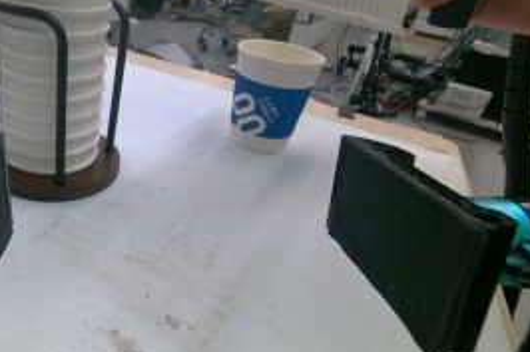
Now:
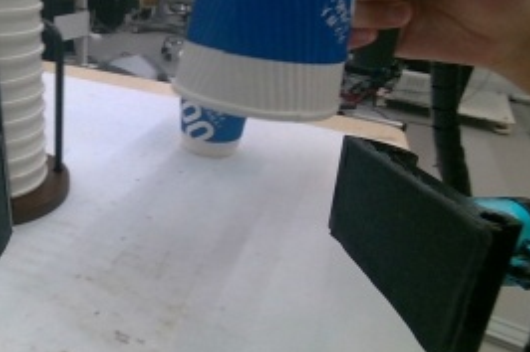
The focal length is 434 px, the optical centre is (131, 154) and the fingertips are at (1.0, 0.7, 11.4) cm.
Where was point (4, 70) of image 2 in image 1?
[73, 46]
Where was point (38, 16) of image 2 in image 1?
out of view
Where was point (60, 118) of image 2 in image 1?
[117, 99]
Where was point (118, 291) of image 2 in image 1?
[168, 276]
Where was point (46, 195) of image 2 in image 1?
[97, 175]
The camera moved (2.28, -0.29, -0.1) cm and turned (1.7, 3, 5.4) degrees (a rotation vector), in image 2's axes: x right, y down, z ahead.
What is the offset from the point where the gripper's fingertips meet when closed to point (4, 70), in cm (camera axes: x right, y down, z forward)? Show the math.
In image 1: (73, 46)
Lens distortion: small
Corrected for the turn = (73, 46) rotated by (-1.7, -3, -5.4) degrees = (41, 66)
Shift in x = 41 - 4 = 37 px
Pixels from centre = 41 - 131 = -90 px
Depth = (focal length × move right - pixels from centre × move ahead) / shift = (434 × 2.28 - (-90) × (-0.1)) / 37 = (989.52 - 9) / 37 = 980.52 / 37 = 26.5 cm
Right of the camera = (x - centre x) × depth / focal length = (4 - 131) × 26.5 / 434 = -7.8 cm
Down from the camera = (y - centre y) × depth / focal length = (70 - 154) × 26.5 / 434 = -5.1 cm
From the fingertips = (right, down, depth) - fingertips = (-7.8, -5.1, 26.5) - (1.0, 0.7, 11.4) = (-8.8, -5.8, 15.1) cm
Would the fingertips close on that exact spot? no
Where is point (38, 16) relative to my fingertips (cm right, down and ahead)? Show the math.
In image 1: out of view, so can't triangulate
Depth ≈ 28.7 cm
Right of the camera = (x - centre x) × depth / focal length = (38 - 131) × 28.7 / 434 = -6.1 cm
Down from the camera = (y - centre y) × depth / focal length = (16 - 154) × 28.7 / 434 = -9.1 cm
From the fingertips = (right, down, depth) - fingertips = (-6.1, -9.1, 28.7) - (1.0, 0.7, 11.4) = (-7.1, -9.8, 17.3) cm
Would the fingertips close on that exact spot? no
